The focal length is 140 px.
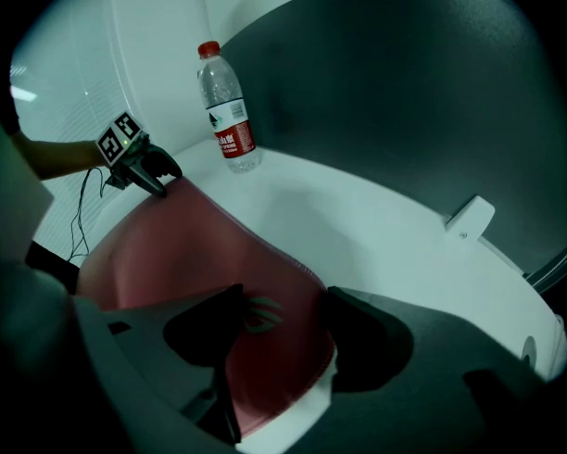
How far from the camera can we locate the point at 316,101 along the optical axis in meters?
0.15

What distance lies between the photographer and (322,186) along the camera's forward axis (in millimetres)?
197

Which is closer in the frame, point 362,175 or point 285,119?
point 362,175

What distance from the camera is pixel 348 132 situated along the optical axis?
156mm

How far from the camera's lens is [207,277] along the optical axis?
11.8cm

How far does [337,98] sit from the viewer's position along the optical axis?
13.0 cm

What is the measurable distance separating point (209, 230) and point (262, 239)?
0.254 feet

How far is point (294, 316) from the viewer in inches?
3.72

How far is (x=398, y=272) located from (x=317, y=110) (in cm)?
22.7

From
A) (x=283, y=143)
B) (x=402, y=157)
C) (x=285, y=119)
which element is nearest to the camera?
(x=402, y=157)

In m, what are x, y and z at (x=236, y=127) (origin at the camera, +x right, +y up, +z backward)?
(-0.074, 0.155, -0.185)

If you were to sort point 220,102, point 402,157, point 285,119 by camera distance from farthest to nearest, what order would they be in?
point 285,119
point 220,102
point 402,157

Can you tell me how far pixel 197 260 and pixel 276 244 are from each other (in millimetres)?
94

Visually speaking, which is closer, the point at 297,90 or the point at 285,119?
the point at 297,90

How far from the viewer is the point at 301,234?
153 mm

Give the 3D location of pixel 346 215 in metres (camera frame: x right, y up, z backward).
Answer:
(0.076, 0.013, -0.158)

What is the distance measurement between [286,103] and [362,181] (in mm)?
178

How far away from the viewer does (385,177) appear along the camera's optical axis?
6.30 inches

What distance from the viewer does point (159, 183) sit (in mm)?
233

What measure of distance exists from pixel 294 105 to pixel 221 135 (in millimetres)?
127

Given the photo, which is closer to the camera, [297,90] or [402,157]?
[402,157]

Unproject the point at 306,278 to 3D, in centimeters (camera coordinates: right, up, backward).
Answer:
(1.8, -4.2, -10.9)

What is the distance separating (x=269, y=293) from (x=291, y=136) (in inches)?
10.18
